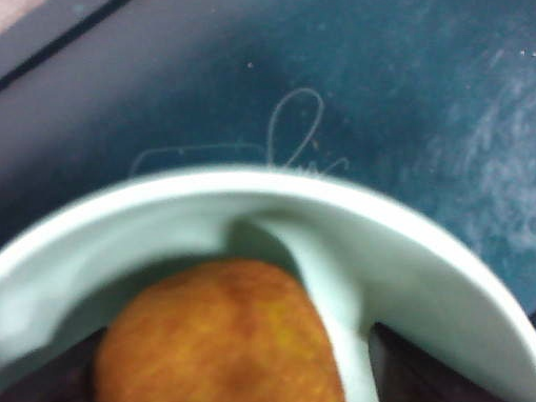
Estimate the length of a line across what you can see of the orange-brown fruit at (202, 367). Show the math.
Physical size ≈ 5.0 cm
Edge pixels: (95, 367), (337, 367)
Size in pixels = 337 − 95 = 242 px
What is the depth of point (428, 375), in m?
0.094
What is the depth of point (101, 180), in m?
0.139
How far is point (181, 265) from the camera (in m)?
0.119
